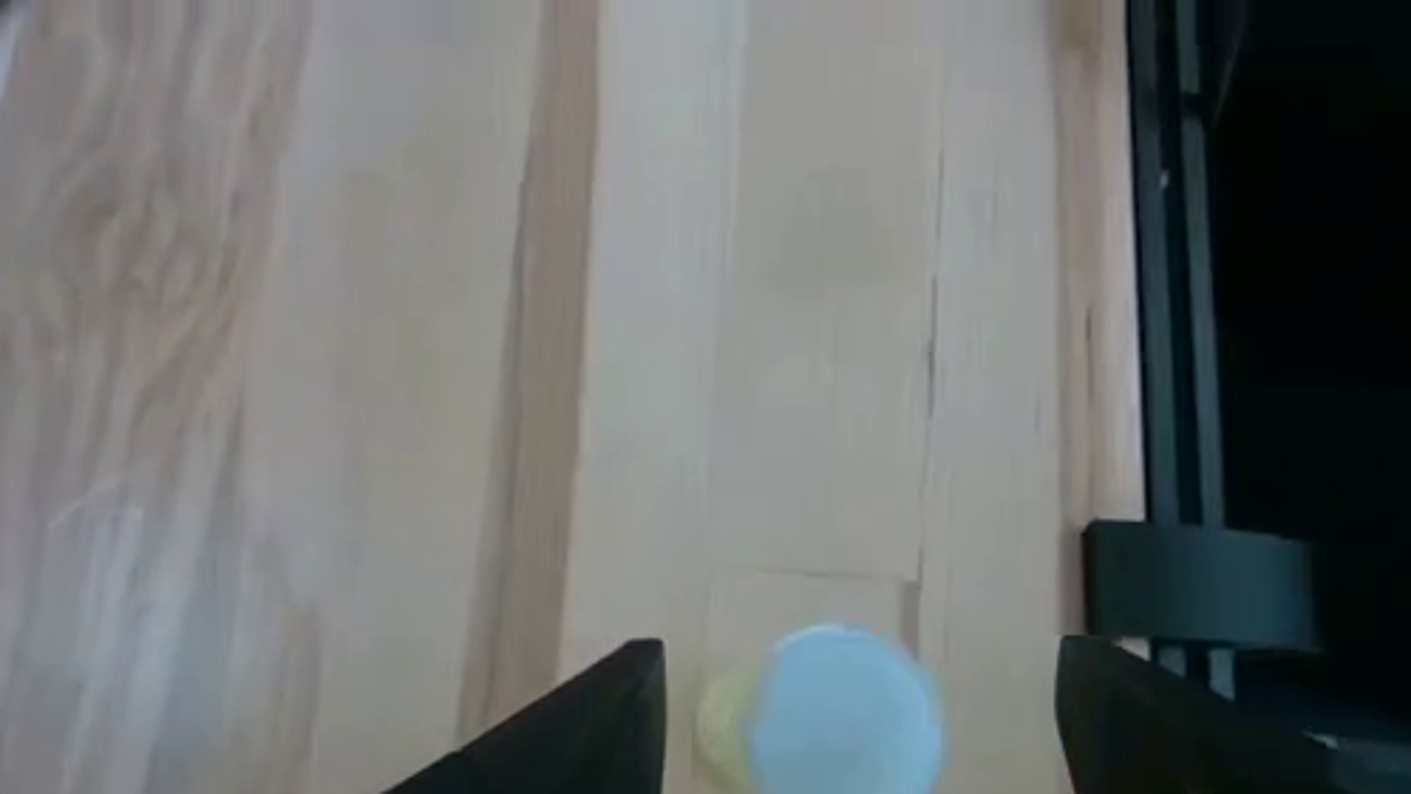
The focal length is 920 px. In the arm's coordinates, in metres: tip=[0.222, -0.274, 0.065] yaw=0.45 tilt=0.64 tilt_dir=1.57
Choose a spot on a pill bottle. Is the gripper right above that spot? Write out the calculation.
Pill bottle: at (837, 735)
Going straight down, the gripper lands at: (836, 685)
Gap right in the picture ~ 0.000 m
Gap up in the picture ~ -0.007 m
Picture right, in the arm's axes = (cos(yaw), sin(yaw)) = (cos(0.45), sin(0.45)) = (0.900, 0.435)
Picture up, in the arm's axes = (-sin(yaw), cos(yaw)) = (-0.435, 0.900)
Move = gap right * picture right + gap up * picture up = 0.000 * (0.900, 0.435) + (-0.007) * (-0.435, 0.900) = (0.003, -0.006) m
Target = tip + move = (0.222, -0.274) + (0.003, -0.006) = (0.225, -0.280) m
Distance to move = sqrt(0.003**2 + (-0.006)**2) = 0.007 m
Lined up (within 0.02 m)? 0.007 < 0.02, so yes
